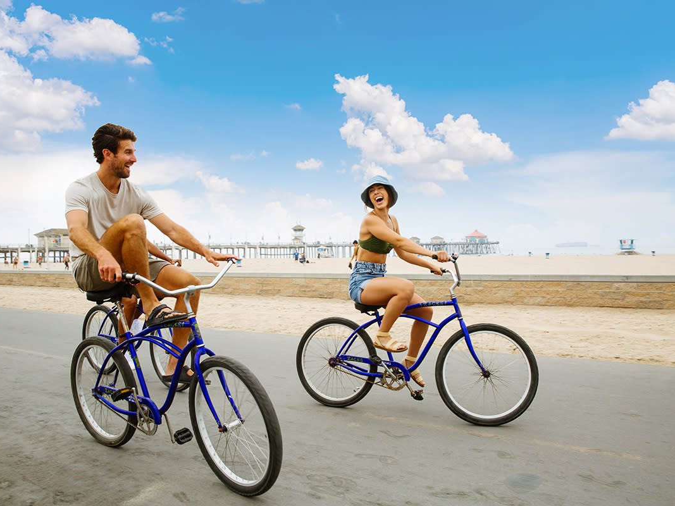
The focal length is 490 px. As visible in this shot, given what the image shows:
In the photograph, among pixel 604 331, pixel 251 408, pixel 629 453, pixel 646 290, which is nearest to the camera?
pixel 251 408

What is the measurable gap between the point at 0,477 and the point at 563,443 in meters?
3.36

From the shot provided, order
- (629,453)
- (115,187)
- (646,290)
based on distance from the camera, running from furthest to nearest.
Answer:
1. (646,290)
2. (115,187)
3. (629,453)

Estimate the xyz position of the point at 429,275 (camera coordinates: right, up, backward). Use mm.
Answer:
(2314, -570, -12372)

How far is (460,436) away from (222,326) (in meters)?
6.82

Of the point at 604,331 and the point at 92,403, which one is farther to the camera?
the point at 604,331

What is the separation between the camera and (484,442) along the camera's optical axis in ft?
10.5

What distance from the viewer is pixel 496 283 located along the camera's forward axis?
11952 mm

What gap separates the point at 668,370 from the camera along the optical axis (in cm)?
535

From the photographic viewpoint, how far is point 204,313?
1153cm

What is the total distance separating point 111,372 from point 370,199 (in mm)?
2321

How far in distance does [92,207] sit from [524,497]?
327cm

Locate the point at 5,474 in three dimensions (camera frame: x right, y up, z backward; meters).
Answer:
(-1.83, -1.22, -2.72)

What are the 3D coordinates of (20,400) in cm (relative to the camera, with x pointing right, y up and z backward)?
(-265, -123, -412)

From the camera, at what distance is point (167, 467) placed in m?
2.83

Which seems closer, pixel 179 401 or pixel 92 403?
pixel 92 403

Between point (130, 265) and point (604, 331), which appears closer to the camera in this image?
point (130, 265)

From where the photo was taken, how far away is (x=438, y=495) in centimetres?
249

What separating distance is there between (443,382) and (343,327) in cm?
93

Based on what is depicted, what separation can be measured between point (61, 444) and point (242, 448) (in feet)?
4.73

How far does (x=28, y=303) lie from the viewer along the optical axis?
46.7ft

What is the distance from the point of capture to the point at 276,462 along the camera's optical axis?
234 centimetres

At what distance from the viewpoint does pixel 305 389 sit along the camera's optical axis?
14.6 feet
